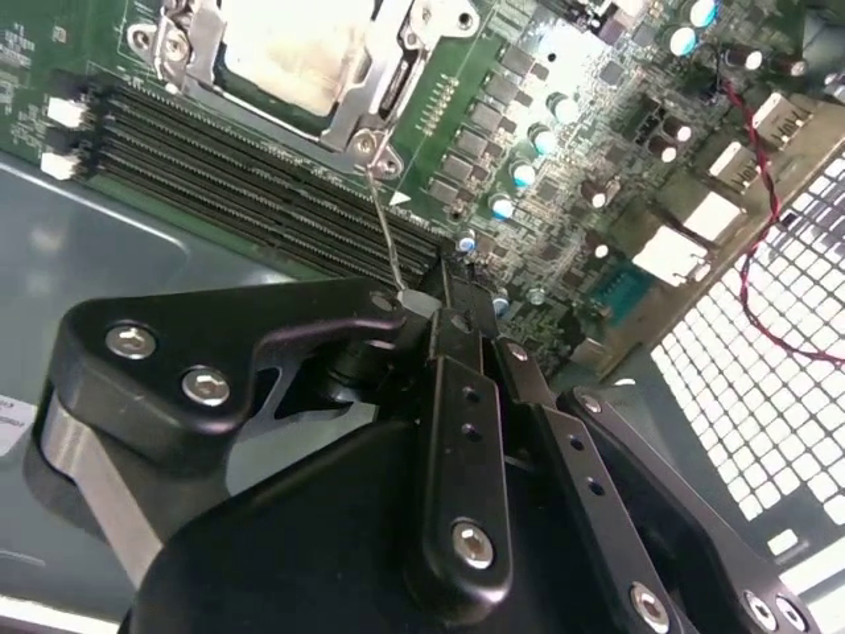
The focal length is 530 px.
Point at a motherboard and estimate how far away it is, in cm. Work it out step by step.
Pixel: (552, 145)
Edges: (94, 187), (796, 187)
Apparent size = 796 - 94 = 702 px
True size ≈ 25.1 cm
Depth = focal length × true size / apparent size = 530 × 25.1 / 702 = 19.0 cm
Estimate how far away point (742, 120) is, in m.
0.18
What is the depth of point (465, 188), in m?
0.20
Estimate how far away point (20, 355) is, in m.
0.25
